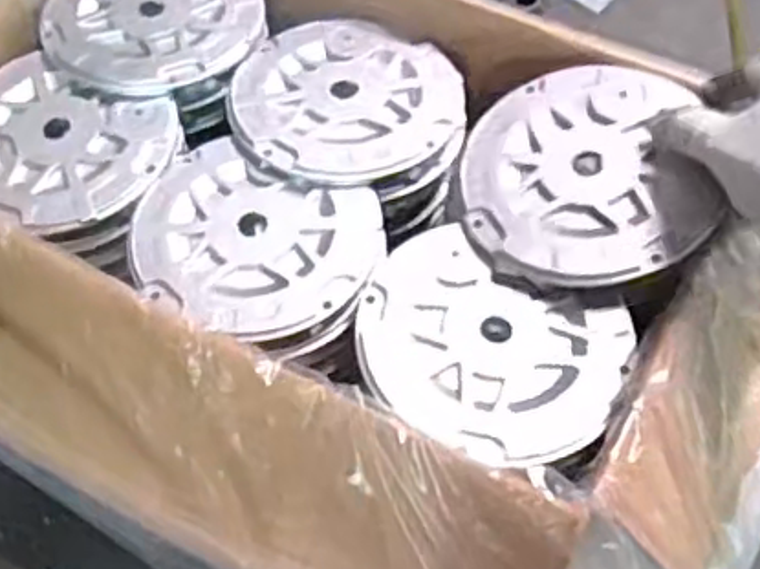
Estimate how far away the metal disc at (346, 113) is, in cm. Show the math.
Opposite edges: (226, 102), (466, 102)
Real size ≈ 14.3 cm
Size in the image = 466 - 226 = 240 px
Focal length ≈ 1030 px
Distance from the camera = focal length × real size / size in the image = 1030 × 14.3 / 240 = 61.4 cm
